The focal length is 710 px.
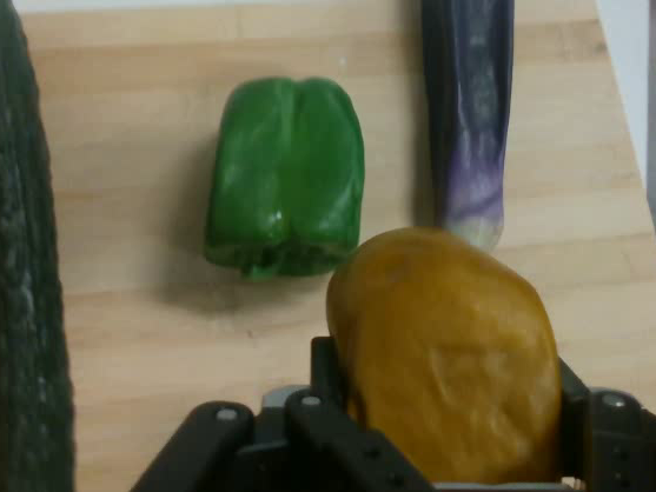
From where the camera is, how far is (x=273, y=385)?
1.021ft

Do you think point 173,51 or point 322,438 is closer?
point 322,438

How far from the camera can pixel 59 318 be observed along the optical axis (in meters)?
0.287

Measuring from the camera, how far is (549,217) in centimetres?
35.0

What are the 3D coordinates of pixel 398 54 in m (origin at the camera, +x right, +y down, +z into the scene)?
(0.035, -0.095, 0.356)

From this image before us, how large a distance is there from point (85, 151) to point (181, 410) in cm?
12.4

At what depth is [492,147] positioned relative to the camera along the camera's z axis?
320 mm

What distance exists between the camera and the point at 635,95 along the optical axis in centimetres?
38.5

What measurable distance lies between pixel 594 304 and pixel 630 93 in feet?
0.398

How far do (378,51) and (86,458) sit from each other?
23.1 cm

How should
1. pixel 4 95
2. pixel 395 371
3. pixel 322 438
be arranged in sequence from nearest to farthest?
pixel 322 438, pixel 395 371, pixel 4 95

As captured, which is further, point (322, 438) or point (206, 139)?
point (206, 139)

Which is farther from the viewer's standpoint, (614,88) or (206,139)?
(614,88)

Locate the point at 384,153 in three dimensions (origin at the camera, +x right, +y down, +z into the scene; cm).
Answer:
(2.7, -4.5, 34.4)

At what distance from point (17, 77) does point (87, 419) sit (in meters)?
0.145

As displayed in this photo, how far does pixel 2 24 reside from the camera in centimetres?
29.2

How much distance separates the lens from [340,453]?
0.109 metres

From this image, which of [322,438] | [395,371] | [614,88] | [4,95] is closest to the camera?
[322,438]

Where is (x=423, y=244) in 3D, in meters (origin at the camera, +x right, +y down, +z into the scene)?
(0.022, 0.000, 0.167)

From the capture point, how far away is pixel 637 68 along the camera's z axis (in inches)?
15.26

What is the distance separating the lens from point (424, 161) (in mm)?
346

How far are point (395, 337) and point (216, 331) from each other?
177mm

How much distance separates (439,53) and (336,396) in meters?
0.228
